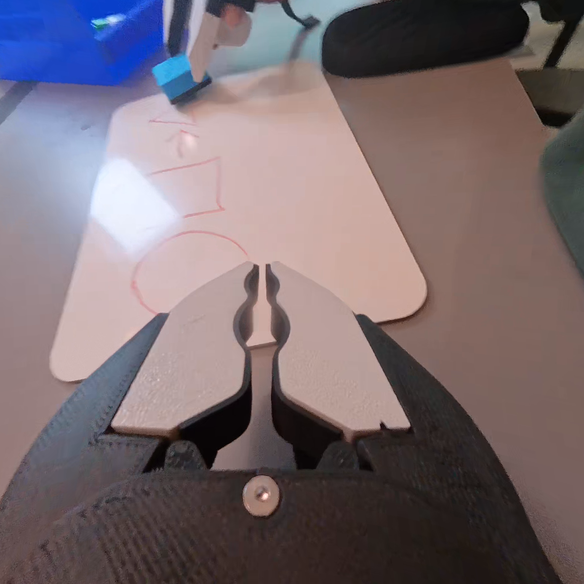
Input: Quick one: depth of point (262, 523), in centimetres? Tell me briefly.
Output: Its depth is about 4.7 cm.
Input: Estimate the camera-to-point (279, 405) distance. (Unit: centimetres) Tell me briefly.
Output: About 7.3 cm from the camera.
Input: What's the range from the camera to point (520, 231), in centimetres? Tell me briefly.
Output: Maybe 19.8 cm.
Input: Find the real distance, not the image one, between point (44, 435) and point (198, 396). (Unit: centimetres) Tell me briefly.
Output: About 3.1 cm, straight-line.
